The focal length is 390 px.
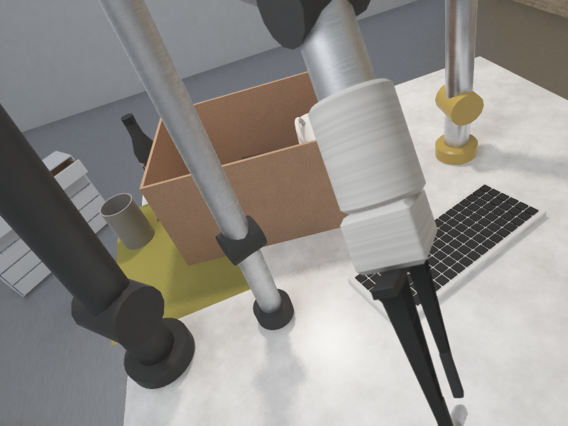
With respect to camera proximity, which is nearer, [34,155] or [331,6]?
[331,6]

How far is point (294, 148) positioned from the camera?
674 millimetres

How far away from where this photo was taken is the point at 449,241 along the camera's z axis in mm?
702

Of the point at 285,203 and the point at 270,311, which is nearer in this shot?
the point at 270,311

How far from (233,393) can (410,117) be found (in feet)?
2.685

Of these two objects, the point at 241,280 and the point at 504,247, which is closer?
the point at 504,247

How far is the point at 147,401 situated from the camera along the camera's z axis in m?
0.635

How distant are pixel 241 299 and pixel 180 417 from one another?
0.220m

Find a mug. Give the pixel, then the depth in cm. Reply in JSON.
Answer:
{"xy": [127, 221], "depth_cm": 87.3}

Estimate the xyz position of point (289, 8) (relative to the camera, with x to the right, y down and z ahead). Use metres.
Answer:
(0.003, -0.123, 0.232)

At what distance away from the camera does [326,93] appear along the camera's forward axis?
24.0 centimetres

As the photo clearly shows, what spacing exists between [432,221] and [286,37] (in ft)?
0.517

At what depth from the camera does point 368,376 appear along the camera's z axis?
577 mm

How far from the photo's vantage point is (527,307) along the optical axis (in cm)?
59.5

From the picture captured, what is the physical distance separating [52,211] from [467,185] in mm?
751

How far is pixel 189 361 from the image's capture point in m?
0.660

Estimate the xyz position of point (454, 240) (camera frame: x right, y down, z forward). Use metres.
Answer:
(0.308, 0.049, 0.698)

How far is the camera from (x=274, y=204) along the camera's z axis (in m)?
0.753
